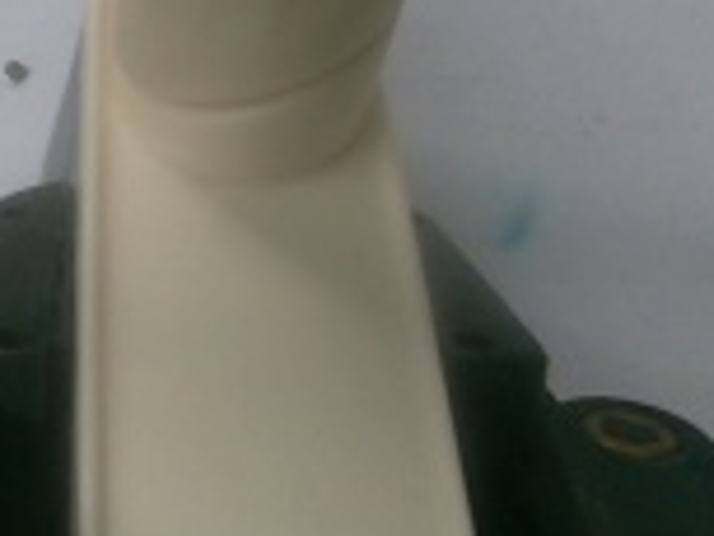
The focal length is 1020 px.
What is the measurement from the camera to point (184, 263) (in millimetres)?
84

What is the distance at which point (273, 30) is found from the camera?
7.9cm

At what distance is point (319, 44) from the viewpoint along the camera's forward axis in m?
0.08

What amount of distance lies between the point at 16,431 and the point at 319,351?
0.081 ft

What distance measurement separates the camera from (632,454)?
7.6 cm

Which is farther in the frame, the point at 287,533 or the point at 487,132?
the point at 487,132

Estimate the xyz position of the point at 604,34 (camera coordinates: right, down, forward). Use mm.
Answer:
(37, -36, 169)

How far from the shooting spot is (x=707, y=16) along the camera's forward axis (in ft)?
0.54

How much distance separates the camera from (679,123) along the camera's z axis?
157 millimetres

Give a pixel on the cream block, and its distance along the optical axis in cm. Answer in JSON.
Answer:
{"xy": [273, 473], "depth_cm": 7.5}

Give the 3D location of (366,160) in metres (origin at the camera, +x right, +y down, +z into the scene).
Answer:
(0.000, -0.010, 0.095)

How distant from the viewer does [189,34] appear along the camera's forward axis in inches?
3.19

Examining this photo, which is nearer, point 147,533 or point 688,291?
point 147,533

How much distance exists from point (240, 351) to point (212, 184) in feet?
0.06

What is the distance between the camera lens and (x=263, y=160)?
90 mm

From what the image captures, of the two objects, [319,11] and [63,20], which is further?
[63,20]
